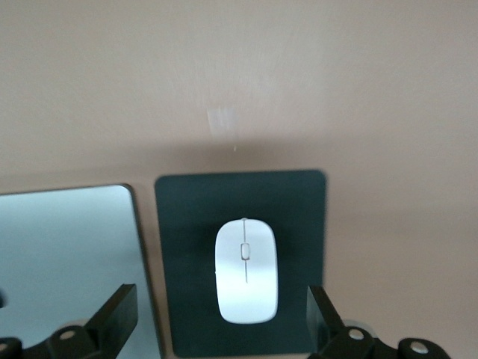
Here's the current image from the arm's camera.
**Can you tell how far the mouse at <246, 252> is from the camera? Report lengths in inches. Leave out the unit.**
10.7

**Give me the width of the mouse at <246, 252>, please. Report lengths in inches. Leave out the unit.**
2.3

